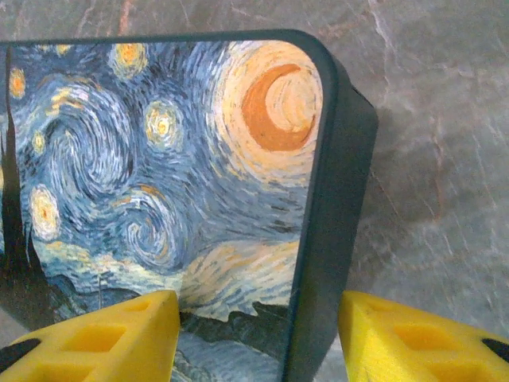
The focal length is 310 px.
(1) Work out where to send the fingers, relative to themselves, to reach the painted box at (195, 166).
Solution: Left: 2 cm / up: 4 cm / forward: 2 cm.
